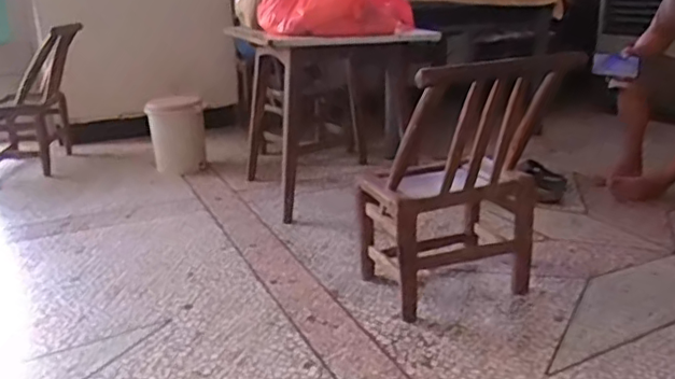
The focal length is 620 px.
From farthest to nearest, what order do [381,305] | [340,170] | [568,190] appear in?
[340,170] → [568,190] → [381,305]

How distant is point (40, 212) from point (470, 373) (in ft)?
5.868

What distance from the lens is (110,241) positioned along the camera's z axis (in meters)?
2.130

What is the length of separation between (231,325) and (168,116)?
1490mm

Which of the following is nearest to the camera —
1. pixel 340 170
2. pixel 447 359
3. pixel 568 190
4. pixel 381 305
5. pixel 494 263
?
pixel 447 359

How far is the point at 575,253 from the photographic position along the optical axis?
1.852 metres

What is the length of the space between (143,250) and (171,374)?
74.8 centimetres

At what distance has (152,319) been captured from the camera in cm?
161.6

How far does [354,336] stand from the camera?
58.52 inches

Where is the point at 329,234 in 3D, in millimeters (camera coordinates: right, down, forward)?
(-25, 151, 2107)

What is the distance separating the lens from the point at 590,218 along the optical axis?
2.079 meters

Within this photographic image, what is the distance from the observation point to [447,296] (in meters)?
1.644

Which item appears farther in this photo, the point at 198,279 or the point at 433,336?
the point at 198,279

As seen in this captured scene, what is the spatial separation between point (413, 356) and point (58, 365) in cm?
79.6

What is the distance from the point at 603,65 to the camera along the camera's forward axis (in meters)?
1.920

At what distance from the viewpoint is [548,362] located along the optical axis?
4.431ft

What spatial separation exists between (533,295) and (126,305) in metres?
1.078

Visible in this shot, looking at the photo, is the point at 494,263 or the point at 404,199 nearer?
the point at 404,199

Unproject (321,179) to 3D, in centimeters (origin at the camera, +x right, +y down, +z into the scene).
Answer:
(-6.8, -4.4, 266.6)

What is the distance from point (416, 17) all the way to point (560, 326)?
4.424 feet

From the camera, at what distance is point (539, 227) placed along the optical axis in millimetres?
1997

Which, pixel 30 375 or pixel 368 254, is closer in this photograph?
pixel 30 375

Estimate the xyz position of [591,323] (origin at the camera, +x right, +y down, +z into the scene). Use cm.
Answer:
(61.3, 32.3, 147.6)
